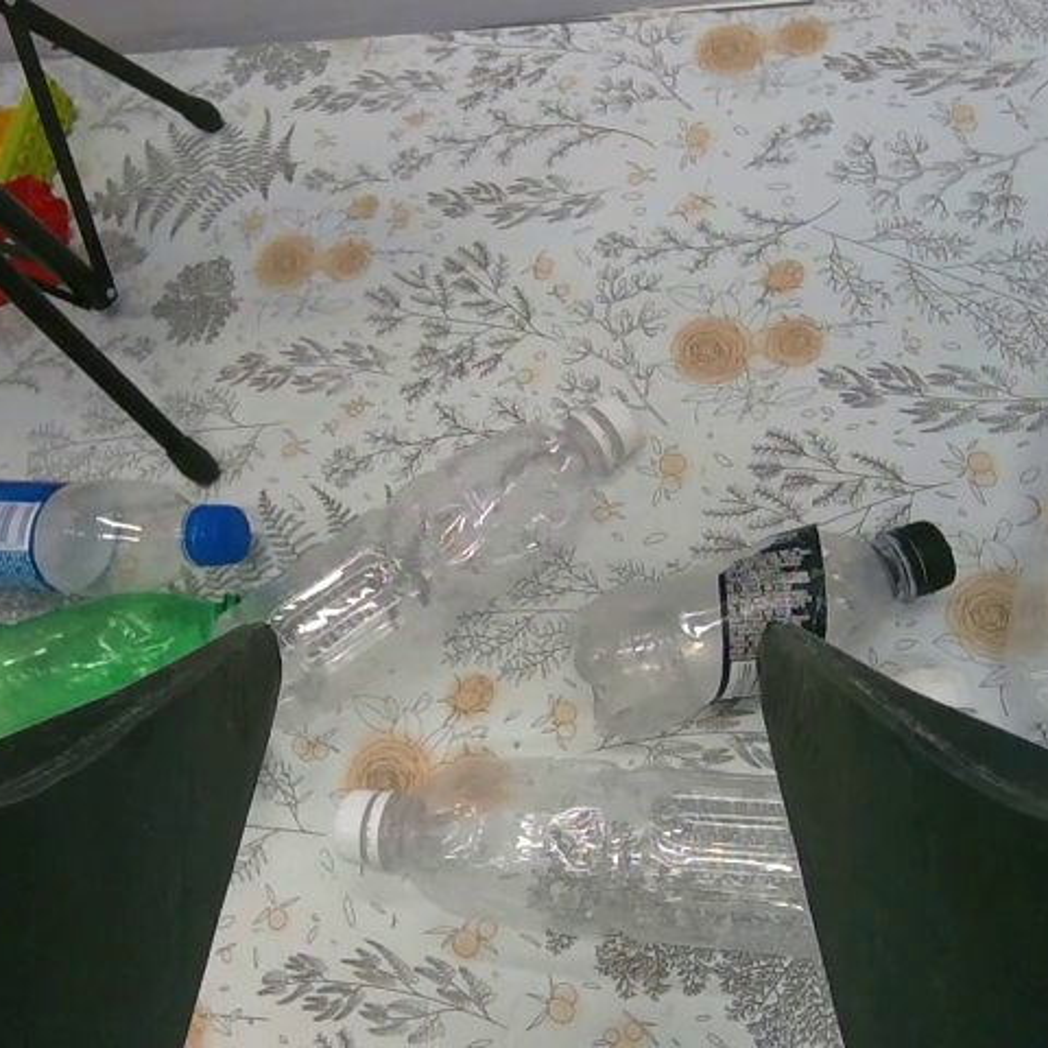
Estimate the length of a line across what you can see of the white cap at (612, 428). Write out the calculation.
Real span ≈ 2.9 cm
Edge pixels: (595, 404), (630, 454)
Span in the image = √((630 - 595)² + (454 - 404)²) = 61 px
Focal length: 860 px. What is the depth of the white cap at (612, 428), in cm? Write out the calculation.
Depth = focal length · real span / span in the image = 860 · 2.9 / 61 = 40.9 cm
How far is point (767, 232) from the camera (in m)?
0.451
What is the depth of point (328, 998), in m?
0.369
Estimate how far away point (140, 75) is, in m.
0.497
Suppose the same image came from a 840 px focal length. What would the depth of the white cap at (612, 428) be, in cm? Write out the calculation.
Depth = focal length · real span / span in the image = 840 · 2.9 / 61 = 39.9 cm
